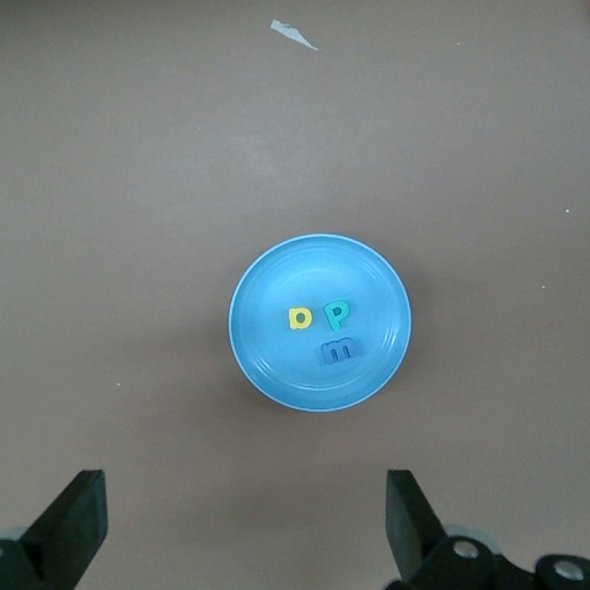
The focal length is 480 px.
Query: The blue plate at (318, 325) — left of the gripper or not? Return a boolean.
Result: False
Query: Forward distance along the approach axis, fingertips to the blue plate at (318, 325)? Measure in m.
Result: 0.372
